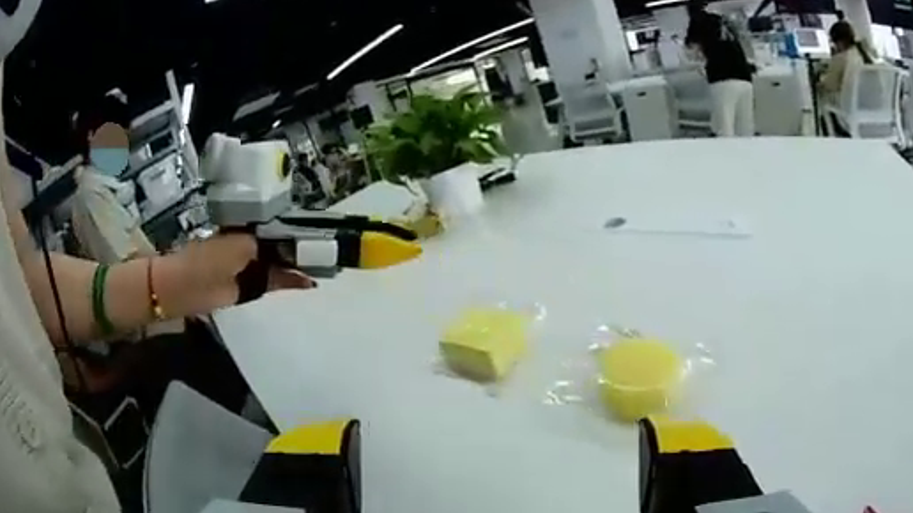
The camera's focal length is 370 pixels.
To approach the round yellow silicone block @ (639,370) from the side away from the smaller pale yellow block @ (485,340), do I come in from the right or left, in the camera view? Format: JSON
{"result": "right"}

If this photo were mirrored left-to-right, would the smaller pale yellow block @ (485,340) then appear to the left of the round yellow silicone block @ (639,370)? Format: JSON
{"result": "no"}

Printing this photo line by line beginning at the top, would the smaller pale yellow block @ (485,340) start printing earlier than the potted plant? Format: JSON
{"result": "no"}

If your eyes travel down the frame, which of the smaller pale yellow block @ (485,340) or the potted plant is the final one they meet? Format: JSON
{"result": "the smaller pale yellow block"}

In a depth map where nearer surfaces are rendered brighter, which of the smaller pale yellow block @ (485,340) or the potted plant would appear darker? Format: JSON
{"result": "the potted plant"}

